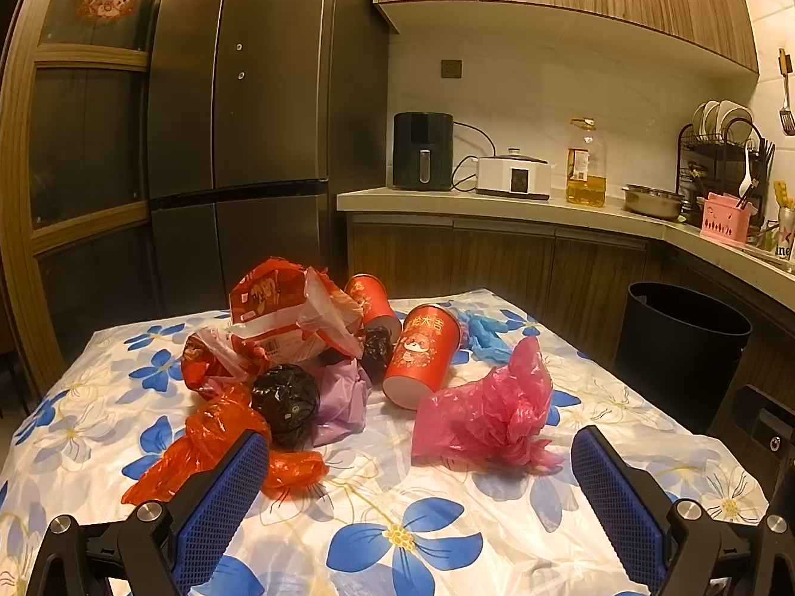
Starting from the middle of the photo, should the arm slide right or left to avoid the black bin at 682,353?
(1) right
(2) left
(2) left

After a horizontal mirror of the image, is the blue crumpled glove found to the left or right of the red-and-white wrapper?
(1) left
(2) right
(1) left

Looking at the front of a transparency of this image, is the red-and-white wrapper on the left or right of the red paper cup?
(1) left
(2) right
(1) left

